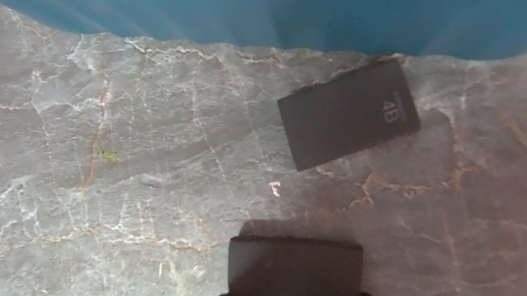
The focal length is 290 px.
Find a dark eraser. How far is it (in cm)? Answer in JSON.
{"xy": [341, 117], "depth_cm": 9.8}
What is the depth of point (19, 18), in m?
0.126
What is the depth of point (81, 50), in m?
0.121
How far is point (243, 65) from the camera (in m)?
0.113
